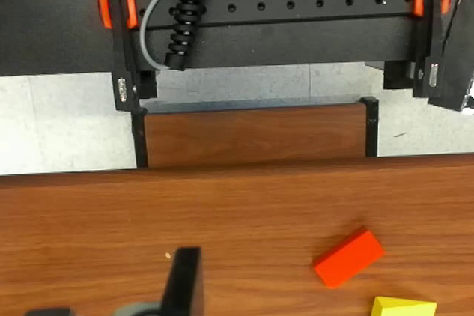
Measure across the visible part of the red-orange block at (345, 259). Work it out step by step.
Physical size: about 6.2 cm
Edge pixels: (320, 277), (376, 239)
Size in pixels = sqrt((376 - 320)^2 + (277 - 239)^2) = 68 px
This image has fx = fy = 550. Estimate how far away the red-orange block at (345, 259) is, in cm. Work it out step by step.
Depth = focal length * physical size / size in pixels = 550 * 6.2 / 68 = 50.1 cm
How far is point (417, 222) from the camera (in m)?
0.506
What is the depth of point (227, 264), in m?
0.513
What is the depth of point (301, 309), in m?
0.532
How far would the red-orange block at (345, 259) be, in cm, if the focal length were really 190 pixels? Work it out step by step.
Depth = focal length * physical size / size in pixels = 190 * 6.2 / 68 = 17.3 cm
